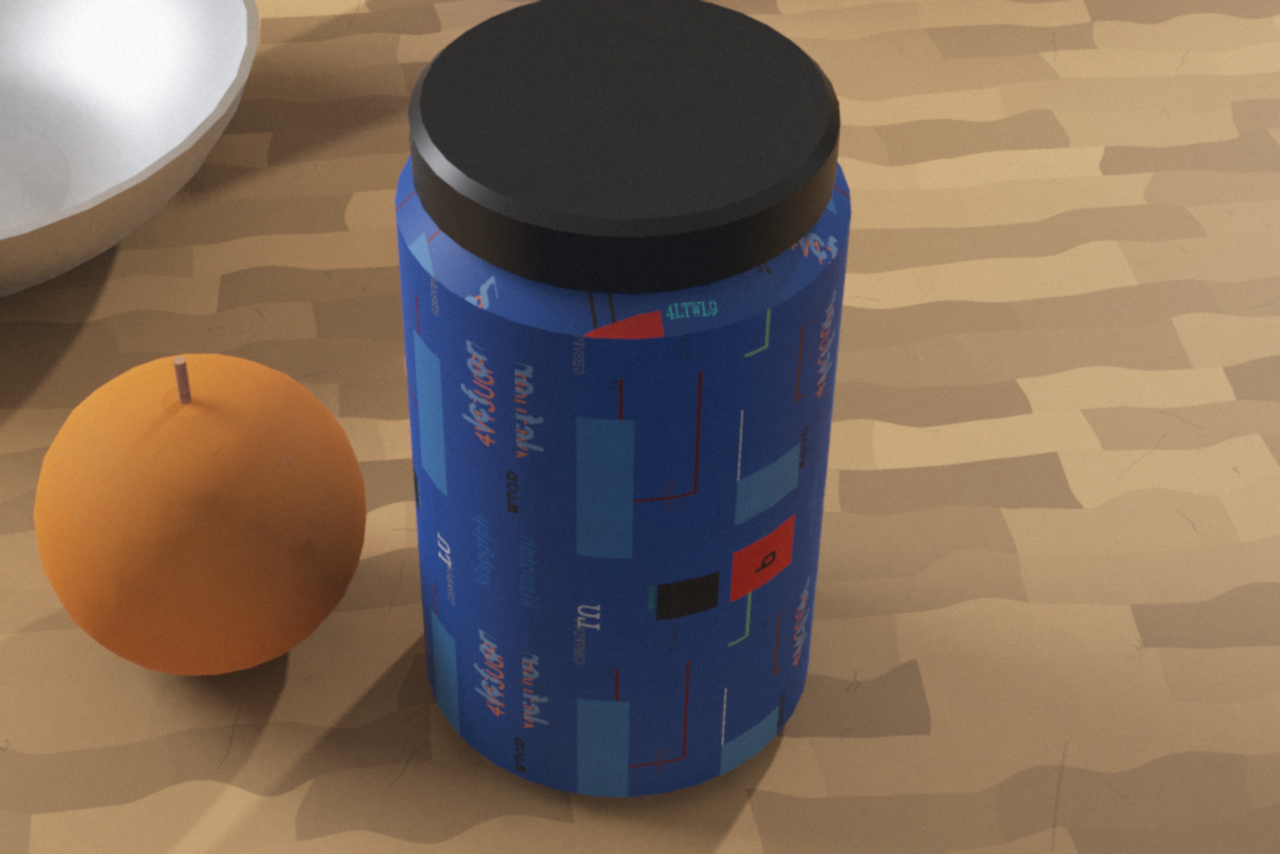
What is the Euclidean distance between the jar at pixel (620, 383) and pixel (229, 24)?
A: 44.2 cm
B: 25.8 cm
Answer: B
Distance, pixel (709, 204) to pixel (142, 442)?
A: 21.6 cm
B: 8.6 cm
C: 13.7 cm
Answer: C
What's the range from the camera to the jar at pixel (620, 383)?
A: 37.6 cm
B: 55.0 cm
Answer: A
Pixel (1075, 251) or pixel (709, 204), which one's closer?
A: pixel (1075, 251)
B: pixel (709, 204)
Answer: B
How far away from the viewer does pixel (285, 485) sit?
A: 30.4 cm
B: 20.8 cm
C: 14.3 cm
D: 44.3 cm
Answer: D
